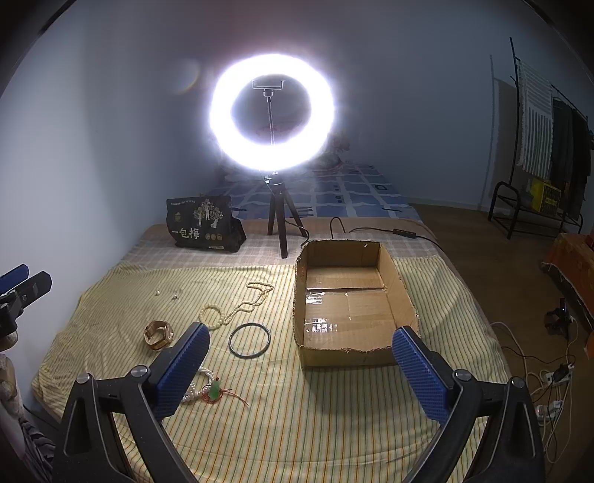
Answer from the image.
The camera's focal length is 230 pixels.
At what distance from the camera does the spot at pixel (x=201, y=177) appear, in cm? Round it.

110 cm.

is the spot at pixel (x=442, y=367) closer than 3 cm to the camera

No.

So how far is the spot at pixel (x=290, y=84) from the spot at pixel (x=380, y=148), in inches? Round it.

56 in.

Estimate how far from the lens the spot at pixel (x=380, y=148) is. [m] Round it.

1.55 m.

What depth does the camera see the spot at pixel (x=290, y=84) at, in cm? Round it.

37 cm.

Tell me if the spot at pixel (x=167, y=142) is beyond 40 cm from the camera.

Yes.

